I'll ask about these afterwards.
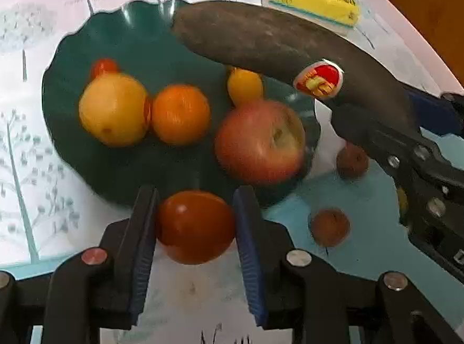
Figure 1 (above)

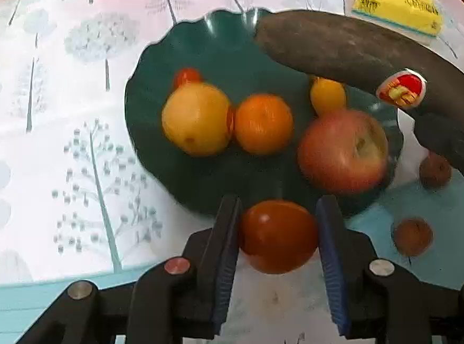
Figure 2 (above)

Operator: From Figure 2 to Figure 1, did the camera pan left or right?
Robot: right
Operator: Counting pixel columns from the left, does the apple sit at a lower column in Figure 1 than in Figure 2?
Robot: yes
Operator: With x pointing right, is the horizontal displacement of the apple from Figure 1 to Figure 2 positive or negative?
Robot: positive
